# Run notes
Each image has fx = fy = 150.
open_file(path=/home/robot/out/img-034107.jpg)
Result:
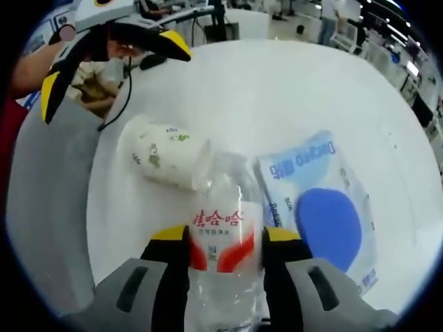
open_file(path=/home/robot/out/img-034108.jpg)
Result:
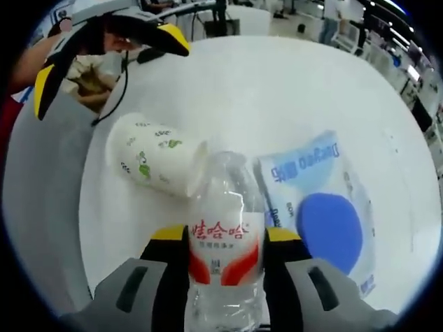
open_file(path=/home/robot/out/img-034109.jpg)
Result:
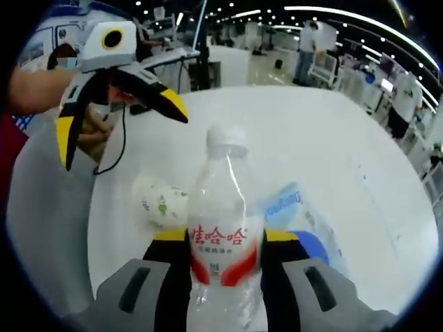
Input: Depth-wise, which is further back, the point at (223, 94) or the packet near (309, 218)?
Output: The point at (223, 94).
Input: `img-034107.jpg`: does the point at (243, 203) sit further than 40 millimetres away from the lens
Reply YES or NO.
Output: YES.
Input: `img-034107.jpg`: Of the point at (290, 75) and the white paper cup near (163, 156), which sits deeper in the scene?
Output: The point at (290, 75).
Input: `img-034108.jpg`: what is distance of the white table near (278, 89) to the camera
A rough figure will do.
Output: 206 millimetres.
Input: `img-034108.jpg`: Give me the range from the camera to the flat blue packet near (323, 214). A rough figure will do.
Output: 113 millimetres.
